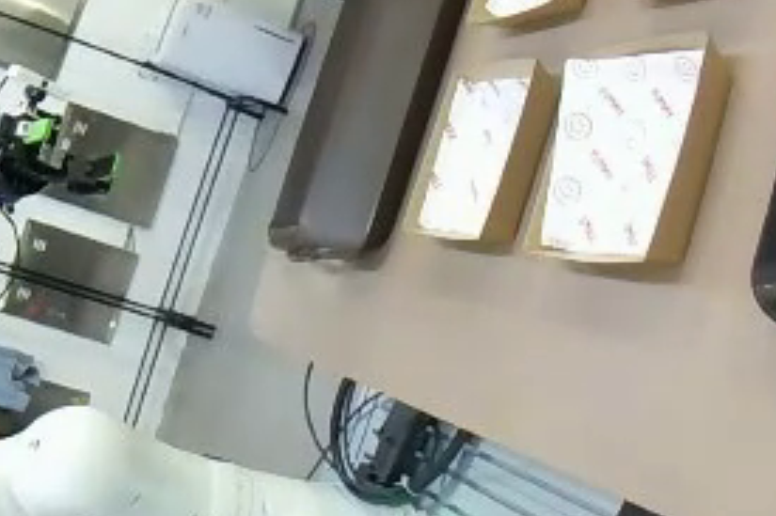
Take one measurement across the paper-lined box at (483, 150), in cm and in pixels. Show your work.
True size ≈ 14.5 cm
Edges: (455, 241), (512, 64)
Apparent size = √((512 - 455)² + (241 - 64)²) = 186 px
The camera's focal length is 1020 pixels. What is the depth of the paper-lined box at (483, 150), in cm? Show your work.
Depth = focal length · true size / apparent size = 1020 · 14.5 / 186 = 79.5 cm
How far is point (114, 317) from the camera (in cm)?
442.0
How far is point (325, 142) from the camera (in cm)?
114.0
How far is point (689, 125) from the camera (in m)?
0.557
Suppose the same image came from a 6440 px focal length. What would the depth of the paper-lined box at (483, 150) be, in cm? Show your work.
Depth = focal length · true size / apparent size = 6440 · 14.5 / 186 = 502.0 cm
